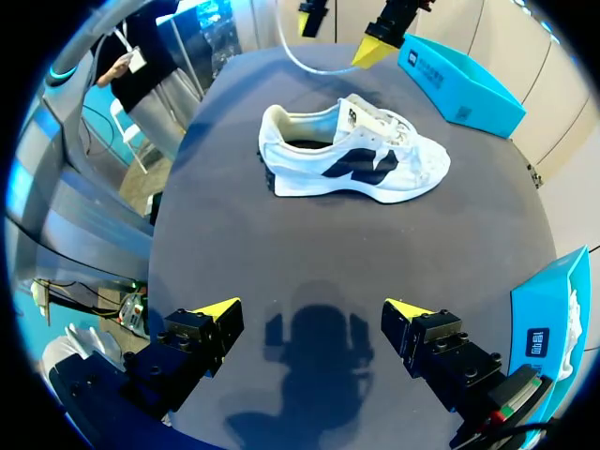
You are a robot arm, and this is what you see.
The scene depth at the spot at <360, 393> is 188 millimetres.
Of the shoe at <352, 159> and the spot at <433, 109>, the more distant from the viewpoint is the spot at <433, 109>.
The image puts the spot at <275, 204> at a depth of 284 millimetres.
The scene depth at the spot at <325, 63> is 459 millimetres.
